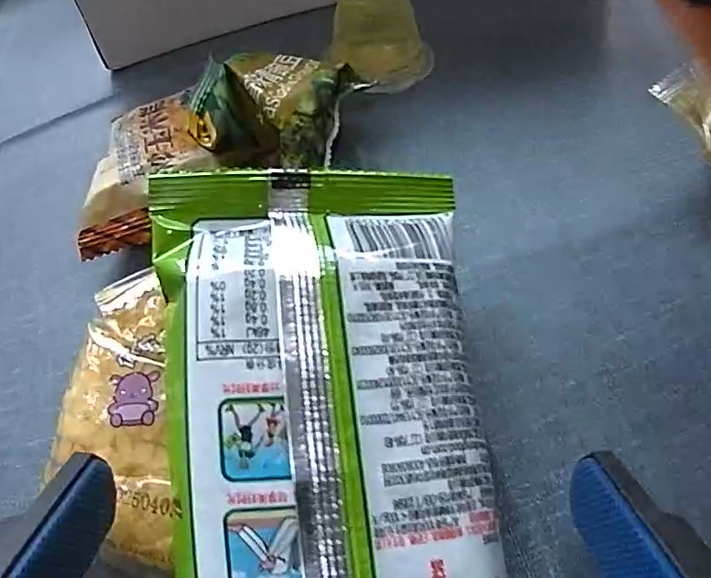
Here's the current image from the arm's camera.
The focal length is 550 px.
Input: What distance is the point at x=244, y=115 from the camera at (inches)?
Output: ~6.3 in
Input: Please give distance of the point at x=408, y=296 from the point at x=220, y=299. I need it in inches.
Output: ~1.6 in
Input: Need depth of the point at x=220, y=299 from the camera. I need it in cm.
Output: ~11.6 cm
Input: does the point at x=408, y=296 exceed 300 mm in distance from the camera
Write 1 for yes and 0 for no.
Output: 0
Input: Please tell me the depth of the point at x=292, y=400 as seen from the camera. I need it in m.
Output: ~0.107 m
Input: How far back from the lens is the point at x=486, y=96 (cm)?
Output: ~20.1 cm
